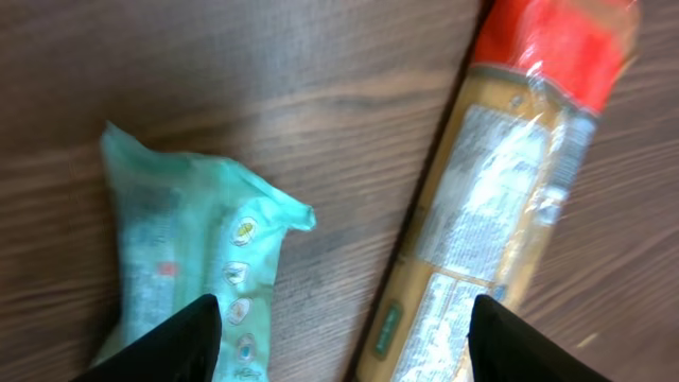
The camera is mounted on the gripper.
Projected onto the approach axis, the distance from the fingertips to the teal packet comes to 2 inches.
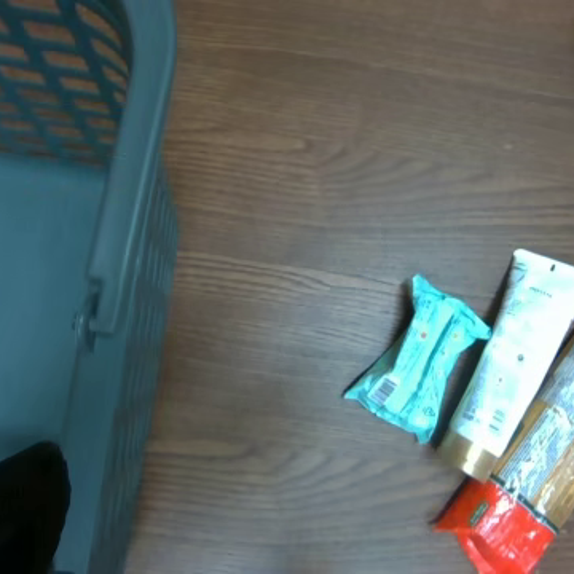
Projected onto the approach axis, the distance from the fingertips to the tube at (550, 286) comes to 14 inches.
